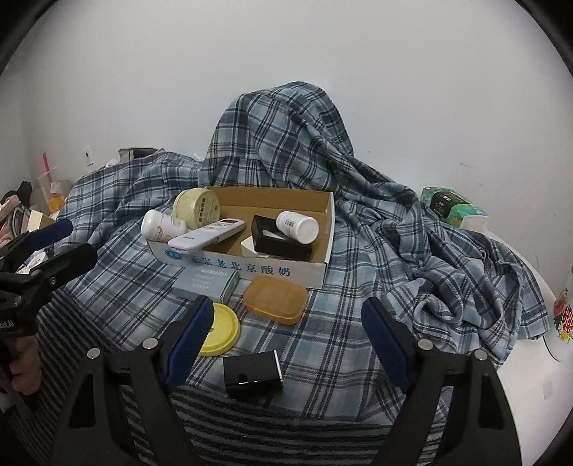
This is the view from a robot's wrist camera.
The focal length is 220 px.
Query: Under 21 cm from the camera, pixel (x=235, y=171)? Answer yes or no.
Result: No.
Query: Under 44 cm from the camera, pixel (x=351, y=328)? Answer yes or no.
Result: Yes.
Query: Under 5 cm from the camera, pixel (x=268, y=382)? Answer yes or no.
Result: No.
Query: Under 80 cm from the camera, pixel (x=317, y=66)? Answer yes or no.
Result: Yes.
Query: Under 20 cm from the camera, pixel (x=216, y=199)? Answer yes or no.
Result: No.
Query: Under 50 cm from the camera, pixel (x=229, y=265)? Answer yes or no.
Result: Yes.
